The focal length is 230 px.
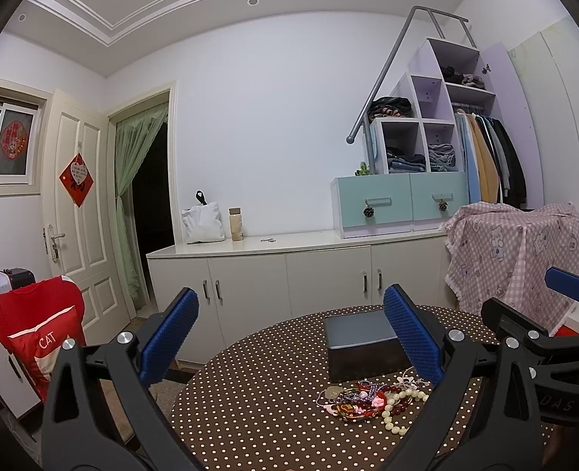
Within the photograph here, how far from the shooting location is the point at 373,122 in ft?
3.39

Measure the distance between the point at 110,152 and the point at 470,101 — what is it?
295.9cm

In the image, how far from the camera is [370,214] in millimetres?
1025

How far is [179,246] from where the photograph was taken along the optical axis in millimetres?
1364

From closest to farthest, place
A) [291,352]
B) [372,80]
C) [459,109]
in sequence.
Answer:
[291,352]
[459,109]
[372,80]

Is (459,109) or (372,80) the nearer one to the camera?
(459,109)

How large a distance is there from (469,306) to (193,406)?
42.98 inches

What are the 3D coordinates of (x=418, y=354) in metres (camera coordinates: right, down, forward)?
(0.051, 0.048, 0.073)

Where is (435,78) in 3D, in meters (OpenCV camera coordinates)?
(0.836, -0.878, 0.911)

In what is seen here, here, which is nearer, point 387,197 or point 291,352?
point 291,352

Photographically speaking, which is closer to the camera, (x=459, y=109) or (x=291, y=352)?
(x=291, y=352)

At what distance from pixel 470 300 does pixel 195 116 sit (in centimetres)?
198.8

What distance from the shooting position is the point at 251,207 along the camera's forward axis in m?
1.45

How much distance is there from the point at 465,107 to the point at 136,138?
2.62 m

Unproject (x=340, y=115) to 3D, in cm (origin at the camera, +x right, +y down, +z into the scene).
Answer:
(32.3, -75.6, 132.0)

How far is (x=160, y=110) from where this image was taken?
62.49 inches

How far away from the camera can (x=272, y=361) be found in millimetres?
349

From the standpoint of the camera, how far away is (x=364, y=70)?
4.121ft

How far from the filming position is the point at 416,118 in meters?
0.96

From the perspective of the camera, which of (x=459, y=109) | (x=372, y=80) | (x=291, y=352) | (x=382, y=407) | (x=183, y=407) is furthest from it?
(x=372, y=80)

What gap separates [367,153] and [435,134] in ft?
1.68

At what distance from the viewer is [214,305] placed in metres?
1.08

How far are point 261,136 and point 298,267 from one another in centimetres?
87.9
